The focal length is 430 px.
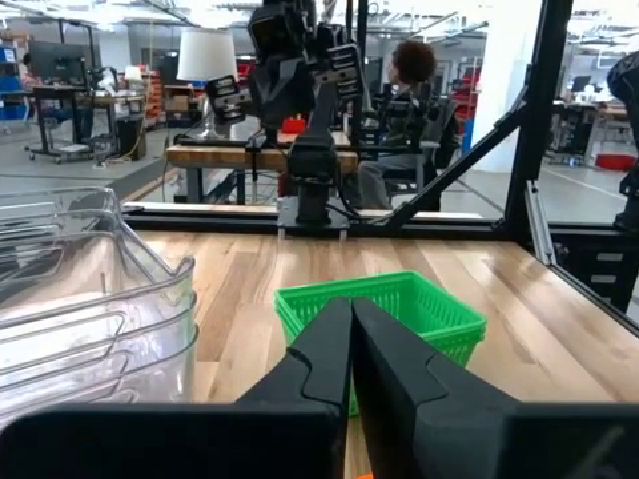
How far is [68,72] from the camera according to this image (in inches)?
176.22

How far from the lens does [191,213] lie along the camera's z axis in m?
0.80

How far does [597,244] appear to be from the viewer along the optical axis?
755mm

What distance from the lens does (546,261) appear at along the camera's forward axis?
2.219 ft

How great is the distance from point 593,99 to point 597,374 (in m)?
5.06

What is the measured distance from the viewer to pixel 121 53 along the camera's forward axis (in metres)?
4.61

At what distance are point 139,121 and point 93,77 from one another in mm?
613

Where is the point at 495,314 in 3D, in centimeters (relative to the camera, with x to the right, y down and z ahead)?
(21.2, 9.0, 51.7)

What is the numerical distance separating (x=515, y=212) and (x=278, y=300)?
53.5 centimetres

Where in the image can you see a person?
(414, 67)

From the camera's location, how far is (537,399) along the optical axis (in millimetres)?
377

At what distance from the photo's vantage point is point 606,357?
441 millimetres

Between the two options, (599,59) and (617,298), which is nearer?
(617,298)

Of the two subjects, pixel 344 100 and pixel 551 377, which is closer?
pixel 551 377

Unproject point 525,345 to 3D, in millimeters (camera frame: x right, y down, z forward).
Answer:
(219, 113, 458)

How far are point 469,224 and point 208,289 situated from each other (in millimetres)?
497

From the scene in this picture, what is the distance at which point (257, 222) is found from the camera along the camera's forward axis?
0.77 metres

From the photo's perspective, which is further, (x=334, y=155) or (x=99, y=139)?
(x=99, y=139)
